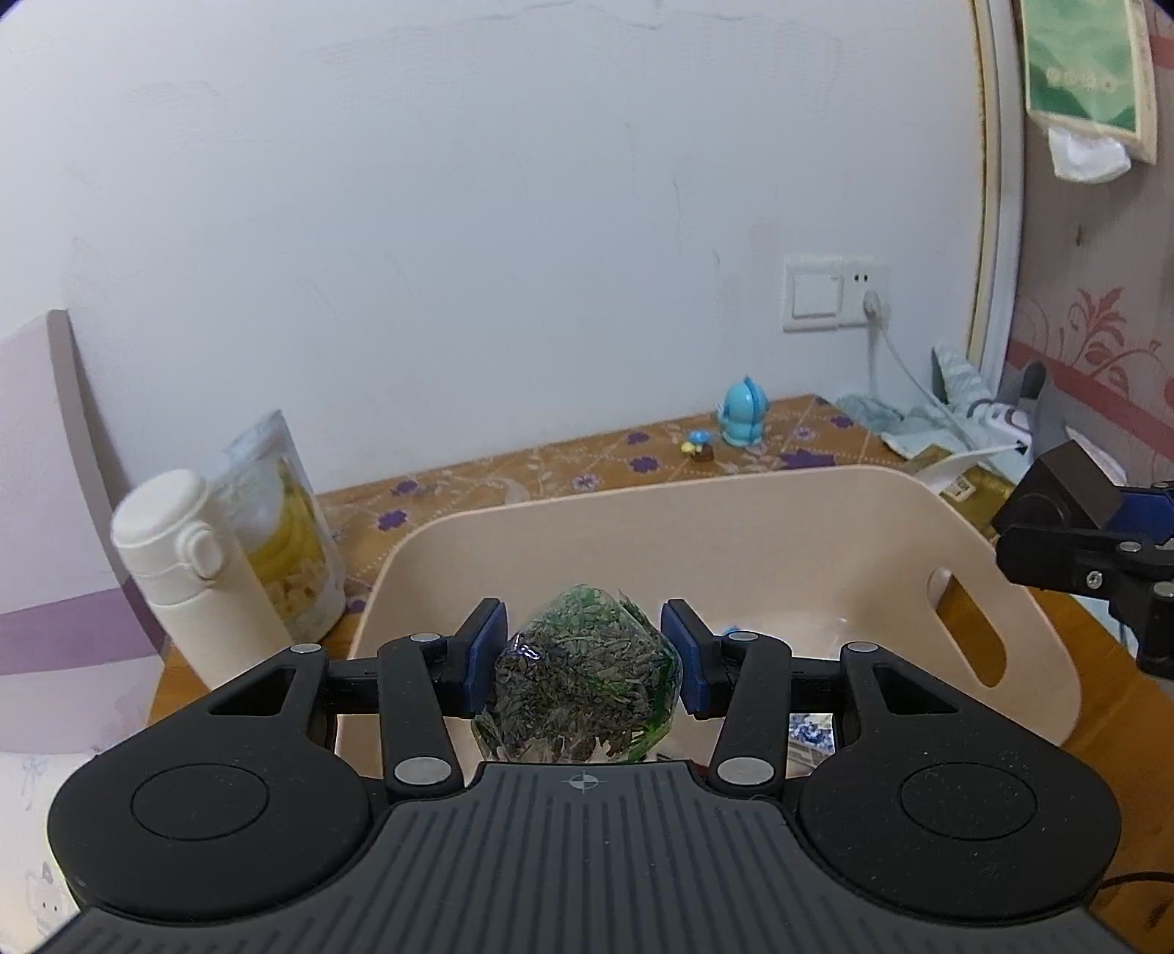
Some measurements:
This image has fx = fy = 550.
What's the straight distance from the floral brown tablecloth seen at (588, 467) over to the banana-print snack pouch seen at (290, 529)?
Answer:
28.9cm
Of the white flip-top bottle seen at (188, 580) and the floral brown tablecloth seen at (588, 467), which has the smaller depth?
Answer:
the white flip-top bottle
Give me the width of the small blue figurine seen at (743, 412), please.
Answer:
4.6cm
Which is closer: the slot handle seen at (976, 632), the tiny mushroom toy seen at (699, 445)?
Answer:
the slot handle
